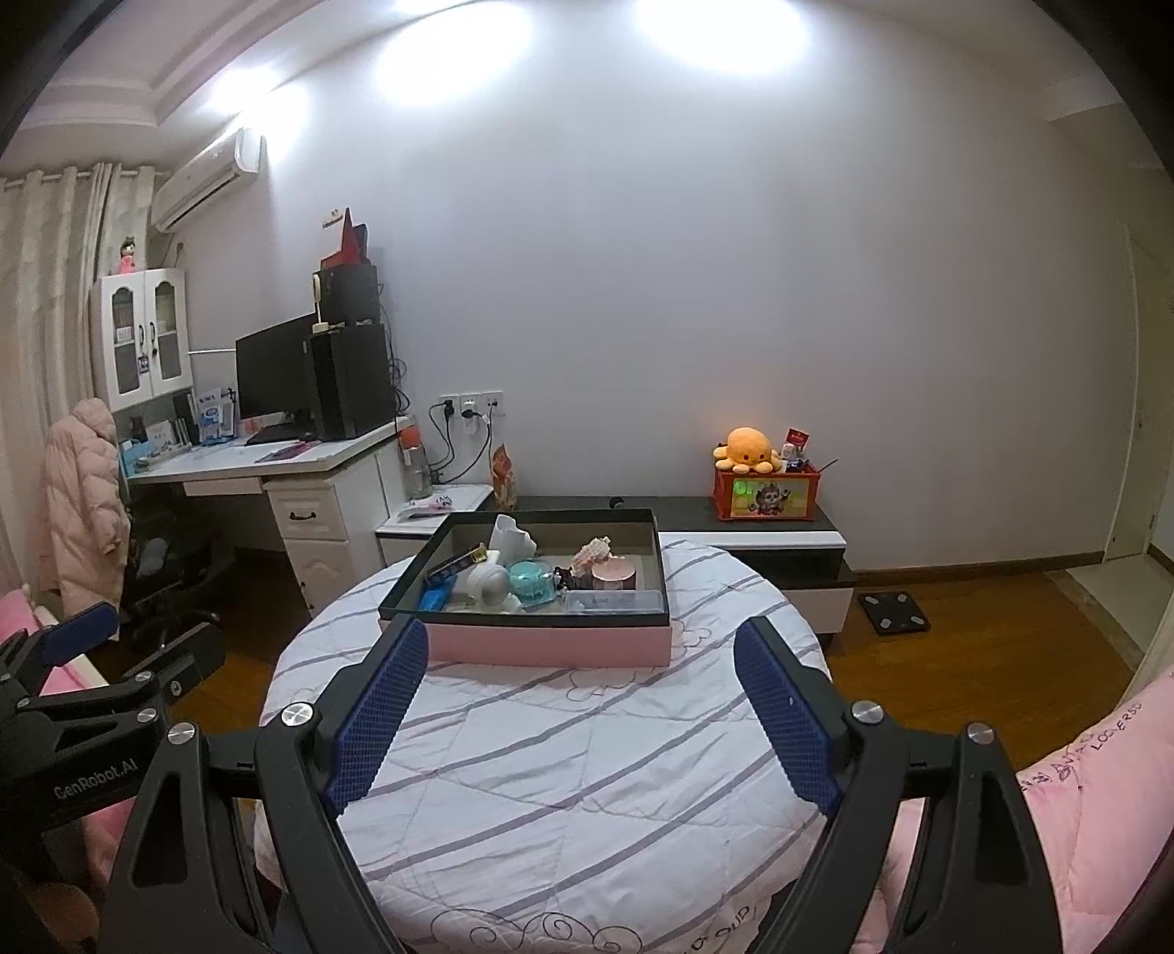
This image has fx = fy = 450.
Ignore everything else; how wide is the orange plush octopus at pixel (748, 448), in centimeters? About 14.0 cm.
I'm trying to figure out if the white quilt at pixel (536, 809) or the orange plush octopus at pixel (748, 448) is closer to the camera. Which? The white quilt.
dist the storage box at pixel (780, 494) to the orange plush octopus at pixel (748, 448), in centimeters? About 18.4 cm.
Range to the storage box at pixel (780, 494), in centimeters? About 132.4 cm.
